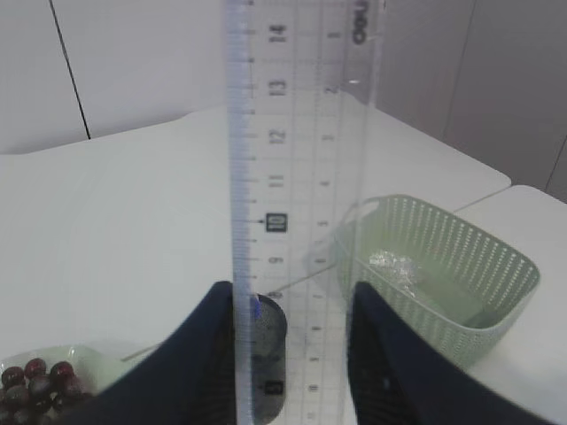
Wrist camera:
### Depth reading at the ruler at (300, 177) (inches)? Leave out the unit.
4.0

### I need to know: is point (541, 203) over 20in from the camera?
Yes

### What depth does the camera see point (492, 52) at (inches)? Leave out the unit.
50.7

### Who's farther from the camera here, point (493, 144) or point (150, 118)?
point (493, 144)

### Is point (360, 41) more remote from the camera than point (29, 170)?
No

